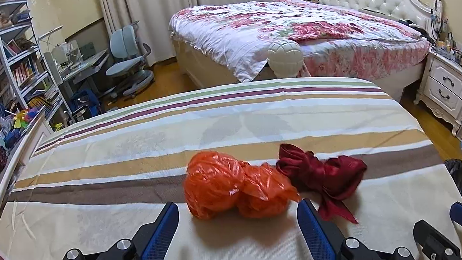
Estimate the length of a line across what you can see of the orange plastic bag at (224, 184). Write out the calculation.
Real size ≈ 6.6 cm
Edges: (184, 185), (290, 183)
Size in pixels = √((290 − 184)² + (185 − 183)²) = 106 px
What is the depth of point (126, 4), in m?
1.587
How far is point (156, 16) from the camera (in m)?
1.887
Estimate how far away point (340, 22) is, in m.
0.642
